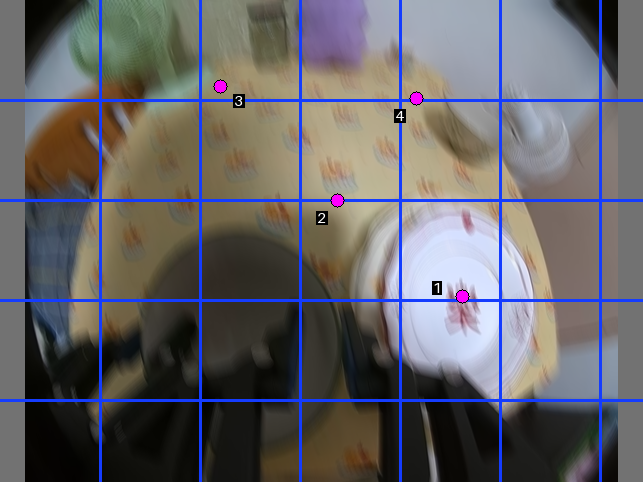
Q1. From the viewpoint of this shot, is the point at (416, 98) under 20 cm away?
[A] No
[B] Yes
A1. [A] No

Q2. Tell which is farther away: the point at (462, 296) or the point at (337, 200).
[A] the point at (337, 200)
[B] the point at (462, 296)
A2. [A] the point at (337, 200)

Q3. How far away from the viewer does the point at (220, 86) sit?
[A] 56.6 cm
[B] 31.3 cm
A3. [B] 31.3 cm

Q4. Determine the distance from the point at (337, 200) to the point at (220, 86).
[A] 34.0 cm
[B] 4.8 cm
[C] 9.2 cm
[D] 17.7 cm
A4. [A] 34.0 cm

